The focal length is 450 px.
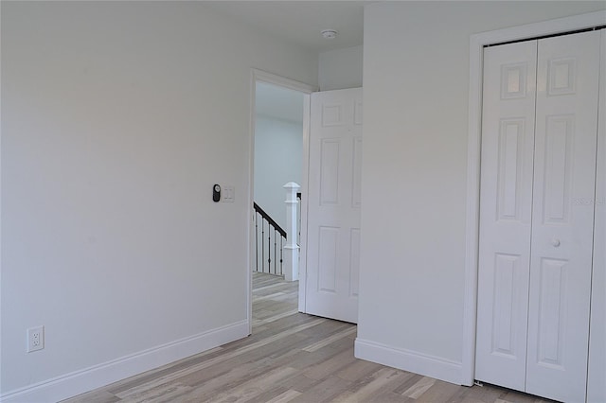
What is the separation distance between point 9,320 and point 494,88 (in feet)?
9.90

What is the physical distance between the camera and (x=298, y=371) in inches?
119

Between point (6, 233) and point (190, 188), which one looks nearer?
point (6, 233)

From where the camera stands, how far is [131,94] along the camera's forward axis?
286cm

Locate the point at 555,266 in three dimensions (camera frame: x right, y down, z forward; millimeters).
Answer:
(1443, 371, 2590)

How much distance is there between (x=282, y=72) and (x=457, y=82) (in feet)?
5.49

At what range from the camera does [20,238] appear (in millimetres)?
2359

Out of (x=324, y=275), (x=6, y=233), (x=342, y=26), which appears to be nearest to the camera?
(x=6, y=233)

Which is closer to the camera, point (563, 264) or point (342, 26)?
point (563, 264)

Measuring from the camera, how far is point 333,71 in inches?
170

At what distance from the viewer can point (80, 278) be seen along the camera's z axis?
104 inches

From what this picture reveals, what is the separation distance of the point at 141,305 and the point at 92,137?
1112 millimetres

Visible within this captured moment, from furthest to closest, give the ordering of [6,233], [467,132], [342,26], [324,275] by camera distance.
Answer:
[324,275], [342,26], [467,132], [6,233]

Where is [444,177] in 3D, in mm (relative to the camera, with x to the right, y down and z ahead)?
(914, -156, 2926)

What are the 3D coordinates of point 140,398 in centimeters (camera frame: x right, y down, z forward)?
(-92, 112, 258)

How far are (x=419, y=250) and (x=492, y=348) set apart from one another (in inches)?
29.1

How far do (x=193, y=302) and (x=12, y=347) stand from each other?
1192 mm

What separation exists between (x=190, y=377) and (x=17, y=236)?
133 cm

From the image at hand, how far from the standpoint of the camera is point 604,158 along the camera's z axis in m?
2.44

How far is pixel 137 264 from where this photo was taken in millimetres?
2936

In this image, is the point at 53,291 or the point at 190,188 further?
the point at 190,188

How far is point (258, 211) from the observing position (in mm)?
6719

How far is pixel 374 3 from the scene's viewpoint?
3172mm
